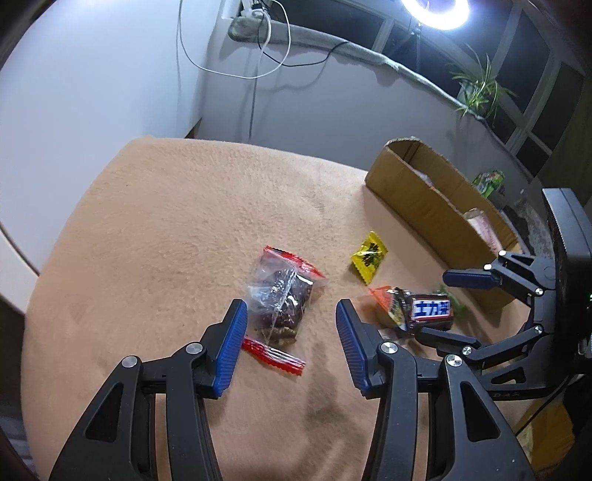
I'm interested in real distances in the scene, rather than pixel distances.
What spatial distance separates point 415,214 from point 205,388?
0.865 ft

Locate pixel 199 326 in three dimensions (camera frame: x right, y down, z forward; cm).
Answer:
(-5.8, 5.0, 12.8)

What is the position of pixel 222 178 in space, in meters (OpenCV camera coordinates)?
(-0.070, -0.068, 0.216)

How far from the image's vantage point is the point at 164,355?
0.110 m

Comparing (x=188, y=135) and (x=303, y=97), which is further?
(x=188, y=135)

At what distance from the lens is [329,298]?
16.6cm

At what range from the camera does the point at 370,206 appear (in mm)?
254

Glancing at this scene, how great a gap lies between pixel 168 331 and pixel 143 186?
0.146 metres

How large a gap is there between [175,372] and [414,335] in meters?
0.169

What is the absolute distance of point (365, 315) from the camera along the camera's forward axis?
164mm

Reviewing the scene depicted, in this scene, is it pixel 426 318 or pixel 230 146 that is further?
pixel 230 146

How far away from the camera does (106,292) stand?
11.8 cm

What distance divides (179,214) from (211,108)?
55.8 cm

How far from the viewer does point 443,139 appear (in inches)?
24.46

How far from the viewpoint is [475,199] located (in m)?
0.289

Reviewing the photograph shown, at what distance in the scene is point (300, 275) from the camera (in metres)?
0.148

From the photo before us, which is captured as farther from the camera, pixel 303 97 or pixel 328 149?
pixel 328 149

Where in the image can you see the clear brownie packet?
(281, 300)
